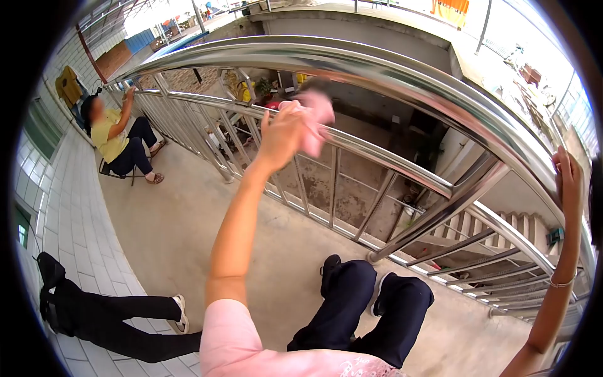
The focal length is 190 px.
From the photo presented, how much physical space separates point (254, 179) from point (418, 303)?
524 mm

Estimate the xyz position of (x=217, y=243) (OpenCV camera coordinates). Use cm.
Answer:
(-15.4, 7.3, 29.2)

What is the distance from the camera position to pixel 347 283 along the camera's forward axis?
464 millimetres

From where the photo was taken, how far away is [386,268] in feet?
3.054

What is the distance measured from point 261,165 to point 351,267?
1.177ft

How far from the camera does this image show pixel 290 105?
0.353 meters

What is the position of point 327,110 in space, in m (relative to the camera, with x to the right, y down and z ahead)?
(0.037, -0.179, 0.357)

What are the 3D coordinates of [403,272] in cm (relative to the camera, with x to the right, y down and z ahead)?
(50.7, 39.0, 90.8)

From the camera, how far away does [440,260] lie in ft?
9.555

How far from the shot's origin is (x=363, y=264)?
50.6 centimetres

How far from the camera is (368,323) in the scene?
78.3 cm

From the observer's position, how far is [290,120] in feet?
1.056

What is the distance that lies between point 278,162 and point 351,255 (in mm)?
794

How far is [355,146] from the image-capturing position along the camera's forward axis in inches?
13.32

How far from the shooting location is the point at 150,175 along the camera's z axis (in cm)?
127.7
